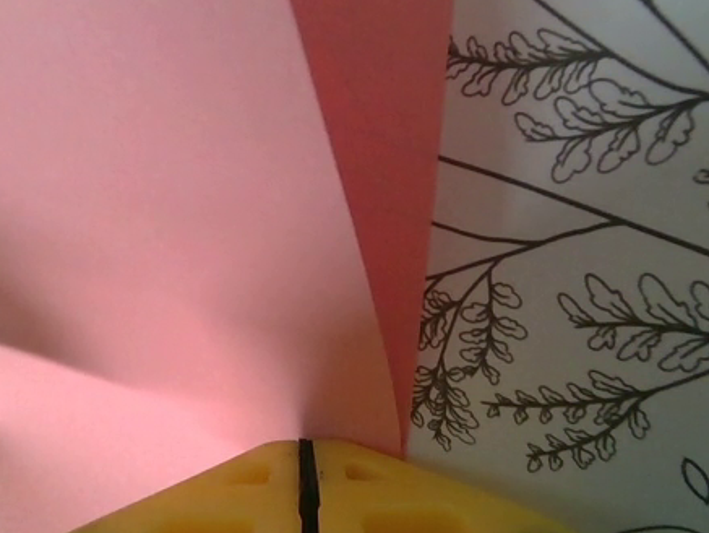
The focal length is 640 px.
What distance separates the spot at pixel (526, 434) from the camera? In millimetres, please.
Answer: Looks like 77 millimetres.
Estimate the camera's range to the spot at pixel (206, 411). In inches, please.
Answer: About 4.0 inches.
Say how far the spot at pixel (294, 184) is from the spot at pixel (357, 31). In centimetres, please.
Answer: About 2.0 centimetres, straight-line.
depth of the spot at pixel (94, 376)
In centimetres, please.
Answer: Somewhere near 11.4 centimetres.
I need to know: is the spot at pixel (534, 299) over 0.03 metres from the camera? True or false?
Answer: true
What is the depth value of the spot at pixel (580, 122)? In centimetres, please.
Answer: Its depth is about 6.4 centimetres.
